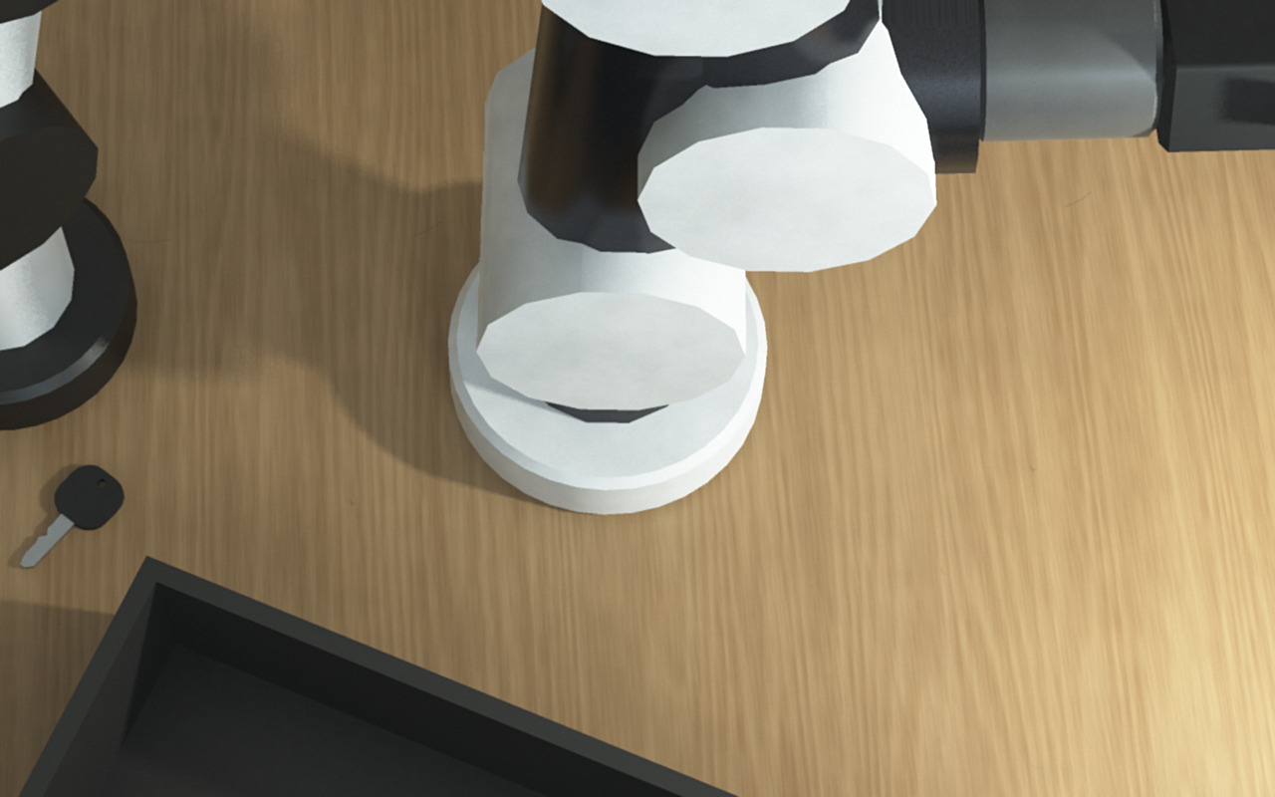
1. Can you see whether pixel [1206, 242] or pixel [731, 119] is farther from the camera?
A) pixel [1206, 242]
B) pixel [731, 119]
A) pixel [1206, 242]
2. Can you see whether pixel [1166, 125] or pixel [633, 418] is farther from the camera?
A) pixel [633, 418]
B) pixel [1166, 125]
A) pixel [633, 418]
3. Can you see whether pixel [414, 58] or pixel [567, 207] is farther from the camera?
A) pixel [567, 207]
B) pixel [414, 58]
B) pixel [414, 58]
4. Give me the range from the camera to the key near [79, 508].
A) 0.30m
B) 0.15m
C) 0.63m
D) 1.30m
D) 1.30m
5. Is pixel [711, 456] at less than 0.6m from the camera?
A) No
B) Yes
A) No
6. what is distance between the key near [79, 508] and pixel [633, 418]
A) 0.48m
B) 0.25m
B) 0.25m
